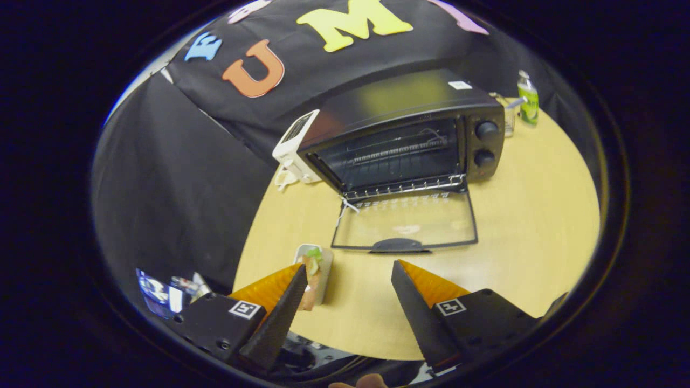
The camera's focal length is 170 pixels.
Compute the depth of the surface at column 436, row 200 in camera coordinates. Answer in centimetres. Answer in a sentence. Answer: The distance from the camera to the surface at column 436, row 200 is 29.6 centimetres.
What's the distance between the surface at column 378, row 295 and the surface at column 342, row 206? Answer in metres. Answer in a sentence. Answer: The Euclidean distance from the surface at column 378, row 295 to the surface at column 342, row 206 measures 0.215 metres.
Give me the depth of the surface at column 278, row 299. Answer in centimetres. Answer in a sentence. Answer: Looking through the camera, the surface at column 278, row 299 is about 8.0 centimetres away.
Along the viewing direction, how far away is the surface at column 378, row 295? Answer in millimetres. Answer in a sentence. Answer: Along the camera's viewing axis, the surface at column 378, row 295 is 241 millimetres out.
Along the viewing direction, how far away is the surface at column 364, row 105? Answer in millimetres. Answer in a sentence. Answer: The surface at column 364, row 105 is at a depth of 260 millimetres.
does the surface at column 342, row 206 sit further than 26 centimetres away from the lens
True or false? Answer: true
